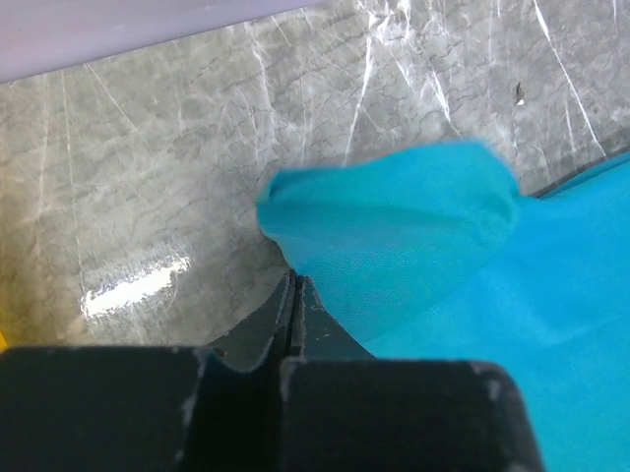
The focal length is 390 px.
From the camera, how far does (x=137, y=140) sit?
0.198 meters

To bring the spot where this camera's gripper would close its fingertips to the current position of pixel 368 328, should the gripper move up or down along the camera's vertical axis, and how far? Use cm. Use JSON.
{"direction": "down", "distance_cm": 3.2}

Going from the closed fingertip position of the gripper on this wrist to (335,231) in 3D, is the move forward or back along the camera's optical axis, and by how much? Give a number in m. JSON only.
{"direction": "forward", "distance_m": 0.059}

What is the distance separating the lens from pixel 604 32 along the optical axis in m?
0.278

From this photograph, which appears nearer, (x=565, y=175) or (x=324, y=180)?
(x=324, y=180)

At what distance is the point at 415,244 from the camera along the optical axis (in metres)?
0.216

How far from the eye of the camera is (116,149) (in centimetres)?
19.5

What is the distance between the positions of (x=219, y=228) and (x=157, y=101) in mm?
73

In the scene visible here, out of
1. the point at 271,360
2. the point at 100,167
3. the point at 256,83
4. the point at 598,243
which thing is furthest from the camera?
the point at 598,243

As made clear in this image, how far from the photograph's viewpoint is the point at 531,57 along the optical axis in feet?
0.858

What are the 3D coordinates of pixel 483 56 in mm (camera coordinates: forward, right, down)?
(252, 112, -120)

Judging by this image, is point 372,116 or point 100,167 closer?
point 100,167

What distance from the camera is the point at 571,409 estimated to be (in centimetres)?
25.6

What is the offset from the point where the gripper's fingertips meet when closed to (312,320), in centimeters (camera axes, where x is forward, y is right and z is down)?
(-5.2, 0.6, 0.3)

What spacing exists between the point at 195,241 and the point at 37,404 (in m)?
0.178

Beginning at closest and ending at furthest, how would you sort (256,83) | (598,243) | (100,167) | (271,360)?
(271,360), (100,167), (256,83), (598,243)

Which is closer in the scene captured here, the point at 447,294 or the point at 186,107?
the point at 186,107

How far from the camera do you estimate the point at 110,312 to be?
194mm

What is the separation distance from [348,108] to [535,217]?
0.455 ft

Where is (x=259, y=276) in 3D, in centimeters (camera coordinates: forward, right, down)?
(21.3, -3.0, 2.1)

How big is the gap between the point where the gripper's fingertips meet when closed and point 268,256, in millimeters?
68

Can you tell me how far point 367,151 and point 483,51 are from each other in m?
0.110

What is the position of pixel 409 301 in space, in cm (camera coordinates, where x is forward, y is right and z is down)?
(21.8, 5.4, 3.6)

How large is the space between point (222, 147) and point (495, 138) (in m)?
0.176

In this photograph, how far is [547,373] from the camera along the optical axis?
25.2 cm

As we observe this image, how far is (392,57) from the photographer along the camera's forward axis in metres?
0.235

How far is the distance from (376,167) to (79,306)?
0.564ft
